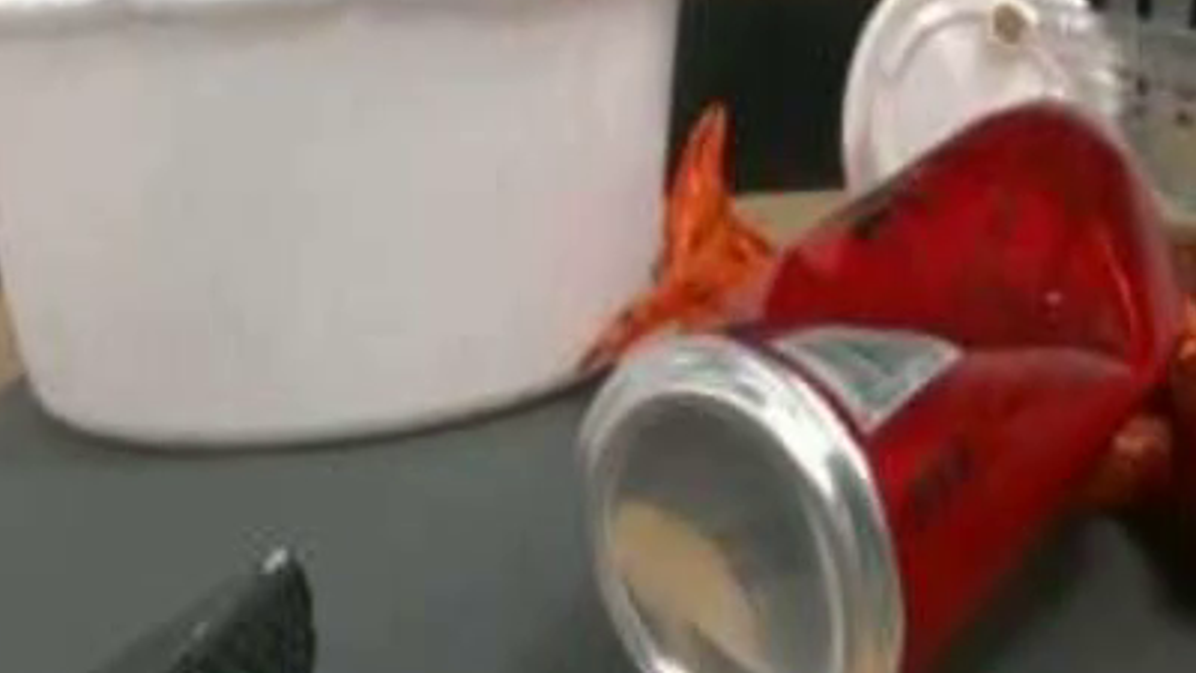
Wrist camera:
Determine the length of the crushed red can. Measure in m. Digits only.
0.119

